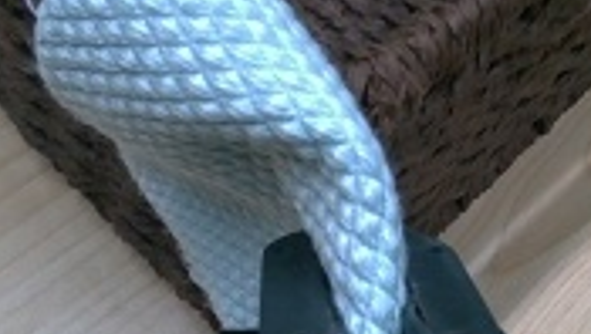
<question>need distance the spot at pixel (190,227) to the cloth at (221,65)
Give it in metres. A rough figure will do. Answer in JSON.</question>
<answer>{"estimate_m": 0.05}</answer>
<question>Say how far the spot at pixel (52,281) is from the spot at pixel (406,281). Give it in metres. A rough figure will do. Answer in JSON.</question>
<answer>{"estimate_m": 0.15}</answer>
<question>Judge whether the cloth at (221,65) lies more than 0.04 metres away from the camera. Answer in JSON.</question>
<answer>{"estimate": true}</answer>
<question>how far away is the spot at pixel (52,281) from the camera in this shot
Give it in metres. A rough figure will do. Answer in JSON.</question>
<answer>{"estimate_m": 0.21}</answer>
